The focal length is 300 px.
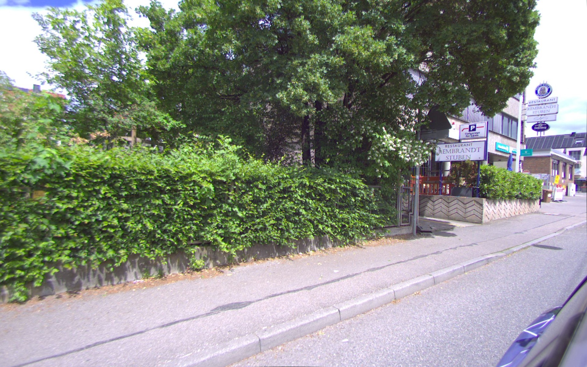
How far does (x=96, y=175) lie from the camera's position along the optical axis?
3.65 meters

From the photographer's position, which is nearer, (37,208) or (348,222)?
(37,208)

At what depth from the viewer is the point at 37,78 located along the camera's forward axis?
495 centimetres

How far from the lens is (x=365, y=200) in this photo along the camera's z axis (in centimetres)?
657

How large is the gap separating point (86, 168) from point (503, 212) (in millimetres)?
13459

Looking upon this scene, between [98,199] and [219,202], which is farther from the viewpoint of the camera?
[219,202]

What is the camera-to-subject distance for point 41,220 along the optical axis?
10.8 feet

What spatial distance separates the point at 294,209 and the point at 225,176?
4.69 feet

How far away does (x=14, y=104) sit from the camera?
15.0 ft

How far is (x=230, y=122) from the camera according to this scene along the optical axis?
6896 millimetres

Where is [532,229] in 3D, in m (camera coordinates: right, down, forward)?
(7.35, 1.45, 9.17)

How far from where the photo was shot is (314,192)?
5758 millimetres

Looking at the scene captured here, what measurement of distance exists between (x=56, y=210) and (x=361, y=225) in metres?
5.15

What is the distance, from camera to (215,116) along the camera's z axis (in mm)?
7137

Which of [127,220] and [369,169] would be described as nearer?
[127,220]

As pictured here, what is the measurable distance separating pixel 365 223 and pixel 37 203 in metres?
5.50

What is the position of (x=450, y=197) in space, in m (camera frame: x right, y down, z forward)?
(6.16, 0.66, 11.60)

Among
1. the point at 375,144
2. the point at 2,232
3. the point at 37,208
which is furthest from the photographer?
the point at 375,144

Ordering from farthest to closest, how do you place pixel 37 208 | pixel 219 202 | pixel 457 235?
pixel 457 235 > pixel 219 202 > pixel 37 208

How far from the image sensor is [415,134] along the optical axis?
7.68 meters

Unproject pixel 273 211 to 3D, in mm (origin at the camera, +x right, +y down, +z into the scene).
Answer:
(-277, 511, 5115)

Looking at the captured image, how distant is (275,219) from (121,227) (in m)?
2.27

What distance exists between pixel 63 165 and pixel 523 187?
15430mm
